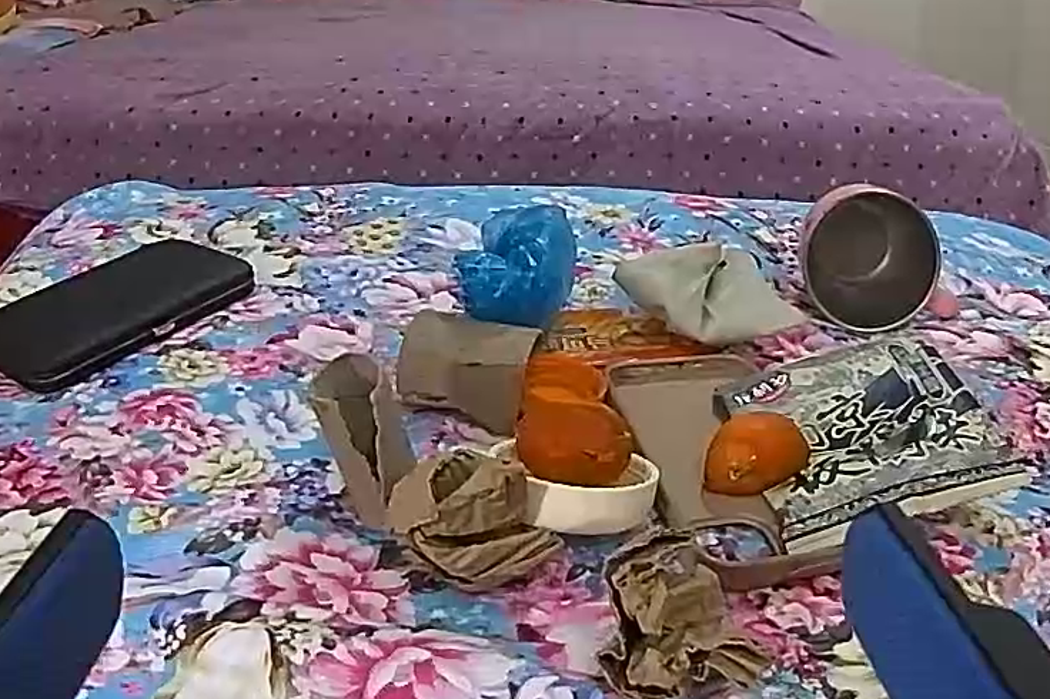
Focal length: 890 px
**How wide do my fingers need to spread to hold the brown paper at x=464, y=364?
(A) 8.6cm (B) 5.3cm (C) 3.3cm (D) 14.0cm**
(B) 5.3cm

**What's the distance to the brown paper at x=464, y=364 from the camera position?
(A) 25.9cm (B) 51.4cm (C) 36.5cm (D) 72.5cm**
(C) 36.5cm

